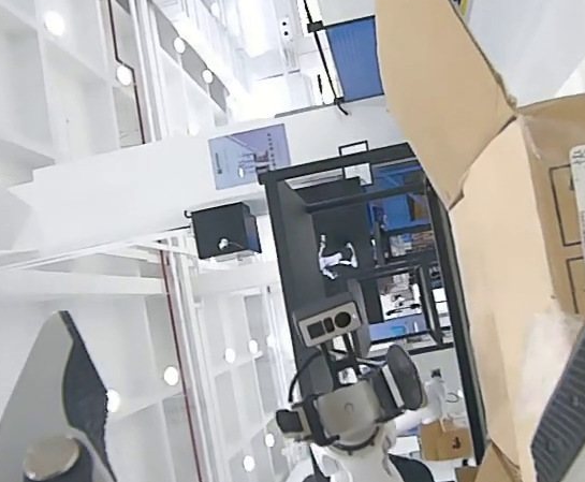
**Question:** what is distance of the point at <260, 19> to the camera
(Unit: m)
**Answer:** 6.19

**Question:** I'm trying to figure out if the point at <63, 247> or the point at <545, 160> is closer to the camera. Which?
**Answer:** point at <545, 160>

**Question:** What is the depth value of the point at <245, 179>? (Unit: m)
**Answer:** 4.18

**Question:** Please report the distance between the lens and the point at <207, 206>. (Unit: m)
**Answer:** 4.21

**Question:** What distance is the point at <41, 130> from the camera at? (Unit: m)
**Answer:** 4.74

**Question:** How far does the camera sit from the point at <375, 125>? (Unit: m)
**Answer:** 4.21

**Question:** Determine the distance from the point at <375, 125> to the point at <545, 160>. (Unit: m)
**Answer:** 4.14

